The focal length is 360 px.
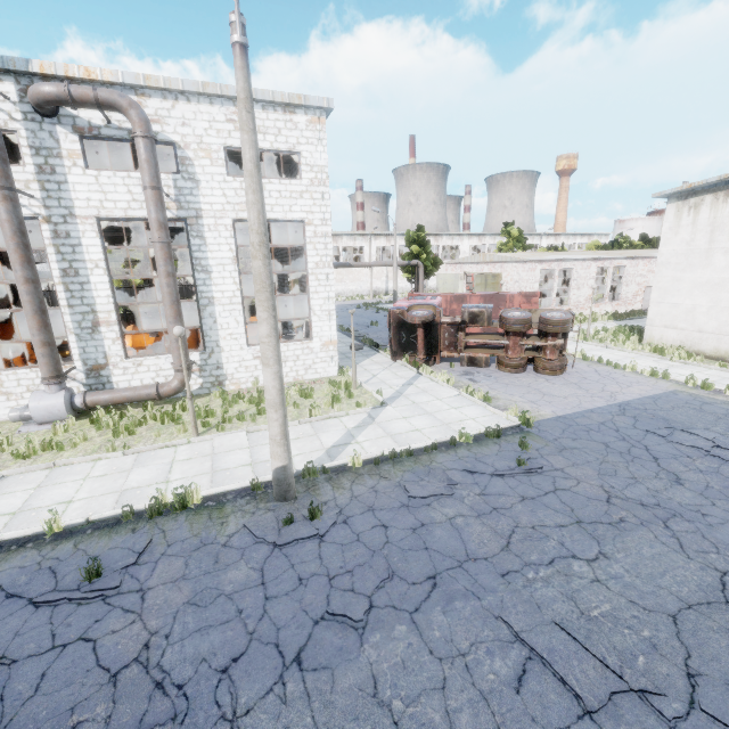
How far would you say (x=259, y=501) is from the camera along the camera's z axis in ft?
26.6

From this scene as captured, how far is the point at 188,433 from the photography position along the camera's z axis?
38.2ft

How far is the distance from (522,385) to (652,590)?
10.0 m

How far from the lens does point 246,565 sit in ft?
21.0

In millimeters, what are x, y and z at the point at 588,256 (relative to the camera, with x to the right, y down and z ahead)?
(19314, -9289, 31453)

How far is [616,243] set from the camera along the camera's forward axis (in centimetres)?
5319

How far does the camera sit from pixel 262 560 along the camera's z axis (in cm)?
647

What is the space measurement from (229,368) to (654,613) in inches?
578

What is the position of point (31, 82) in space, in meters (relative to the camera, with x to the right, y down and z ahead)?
(-10.38, -8.79, 11.36)

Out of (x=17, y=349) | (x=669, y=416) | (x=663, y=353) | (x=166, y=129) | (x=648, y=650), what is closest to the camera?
(x=648, y=650)

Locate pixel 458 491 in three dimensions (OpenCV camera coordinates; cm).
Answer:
(213, 288, 826)

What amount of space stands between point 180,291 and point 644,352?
73.2 m

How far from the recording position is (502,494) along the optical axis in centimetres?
809

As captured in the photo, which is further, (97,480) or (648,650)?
(97,480)

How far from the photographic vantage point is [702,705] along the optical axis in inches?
164

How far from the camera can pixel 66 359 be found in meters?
20.7

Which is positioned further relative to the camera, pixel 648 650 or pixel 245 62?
pixel 245 62

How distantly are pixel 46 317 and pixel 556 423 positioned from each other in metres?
16.9

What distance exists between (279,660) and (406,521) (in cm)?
329

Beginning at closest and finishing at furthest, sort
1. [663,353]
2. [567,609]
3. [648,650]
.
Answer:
[648,650] < [567,609] < [663,353]

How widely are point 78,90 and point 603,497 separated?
703 inches

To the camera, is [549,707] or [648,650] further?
[648,650]

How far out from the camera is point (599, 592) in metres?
5.65
